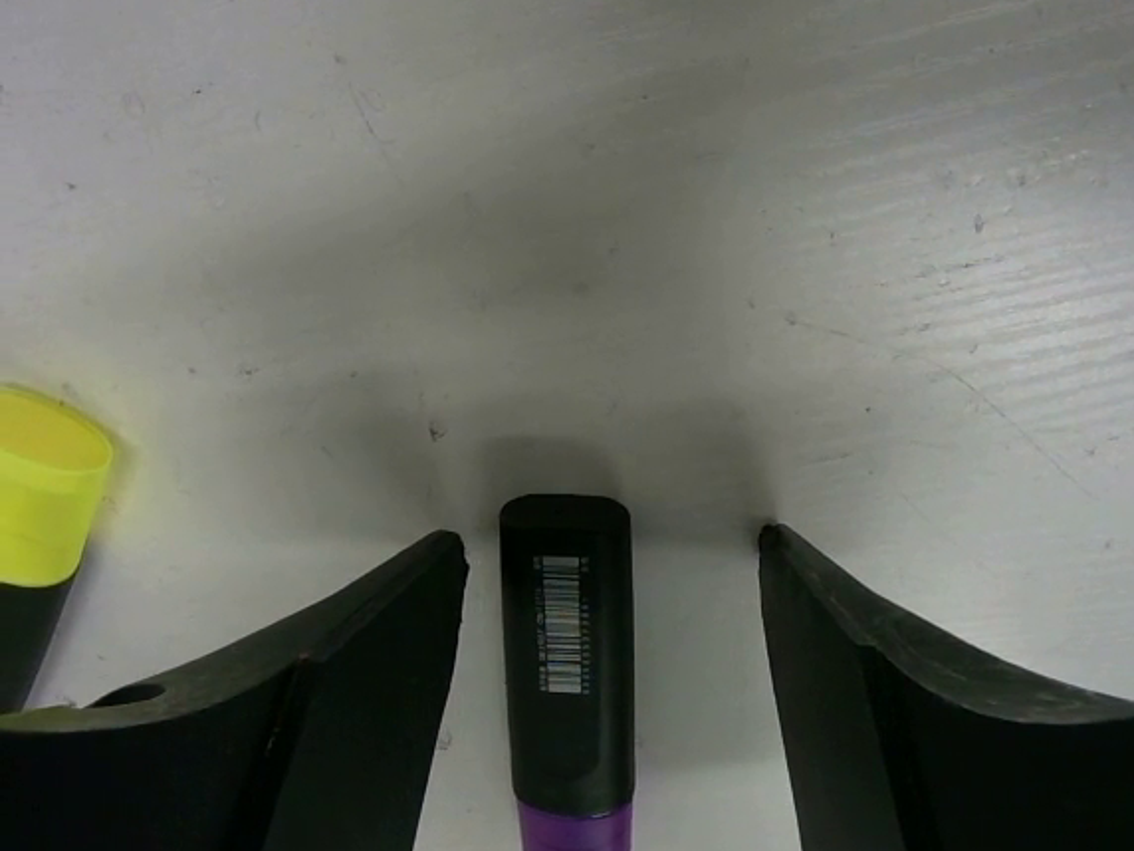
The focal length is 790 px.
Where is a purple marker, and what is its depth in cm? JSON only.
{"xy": [566, 542], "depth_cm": 13.9}
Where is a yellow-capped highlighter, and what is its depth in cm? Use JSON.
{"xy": [54, 457], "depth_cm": 13.4}
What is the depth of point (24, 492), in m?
0.134
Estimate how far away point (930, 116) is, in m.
0.110
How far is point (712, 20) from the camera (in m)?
0.106
